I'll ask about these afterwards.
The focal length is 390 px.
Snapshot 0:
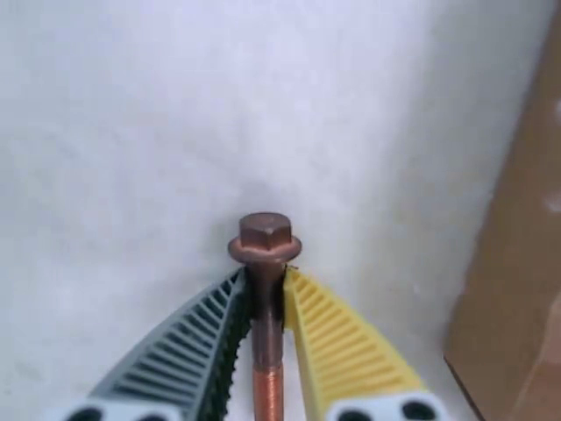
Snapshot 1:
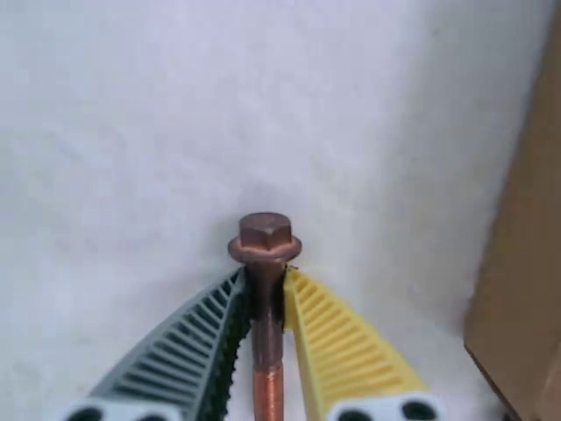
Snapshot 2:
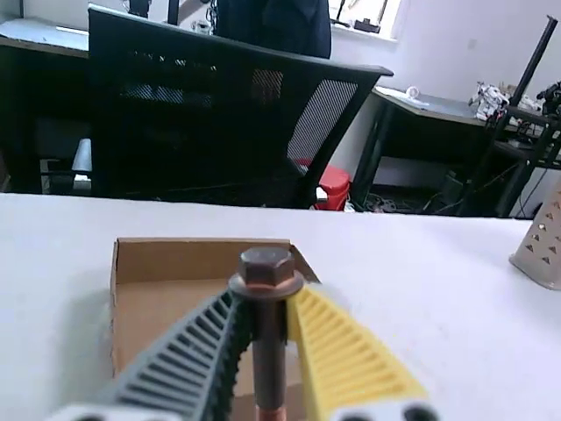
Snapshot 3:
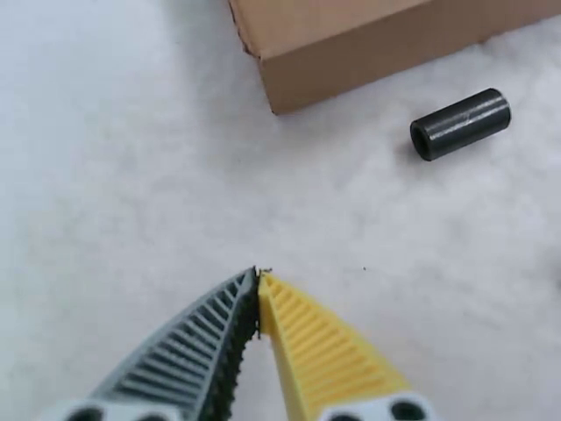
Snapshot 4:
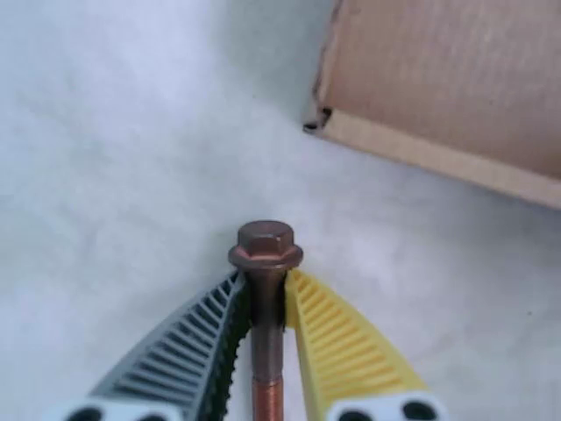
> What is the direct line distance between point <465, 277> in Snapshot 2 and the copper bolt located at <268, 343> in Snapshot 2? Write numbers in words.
forty centimetres
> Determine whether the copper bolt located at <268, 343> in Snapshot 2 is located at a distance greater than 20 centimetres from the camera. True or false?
false
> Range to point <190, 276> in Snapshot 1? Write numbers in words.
thirteen centimetres
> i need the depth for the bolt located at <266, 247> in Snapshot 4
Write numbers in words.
eleven centimetres
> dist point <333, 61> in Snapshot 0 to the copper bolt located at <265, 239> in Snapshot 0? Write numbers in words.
six centimetres
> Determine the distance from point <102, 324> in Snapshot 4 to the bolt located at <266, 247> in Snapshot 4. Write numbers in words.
six centimetres
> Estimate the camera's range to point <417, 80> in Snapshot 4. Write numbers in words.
twelve centimetres
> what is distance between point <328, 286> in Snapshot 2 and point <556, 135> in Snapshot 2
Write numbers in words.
one hundred sixty-three centimetres
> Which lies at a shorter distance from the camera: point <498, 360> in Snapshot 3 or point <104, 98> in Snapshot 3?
point <498, 360> in Snapshot 3
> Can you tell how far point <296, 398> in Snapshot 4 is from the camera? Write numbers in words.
fourteen centimetres
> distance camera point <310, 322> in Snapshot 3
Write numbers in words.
eleven centimetres
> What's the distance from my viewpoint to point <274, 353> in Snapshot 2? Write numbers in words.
twelve centimetres
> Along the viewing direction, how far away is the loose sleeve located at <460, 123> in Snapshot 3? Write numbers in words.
sixteen centimetres
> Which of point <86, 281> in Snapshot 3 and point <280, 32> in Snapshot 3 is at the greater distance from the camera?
point <86, 281> in Snapshot 3
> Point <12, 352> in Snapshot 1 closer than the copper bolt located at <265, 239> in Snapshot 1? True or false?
false
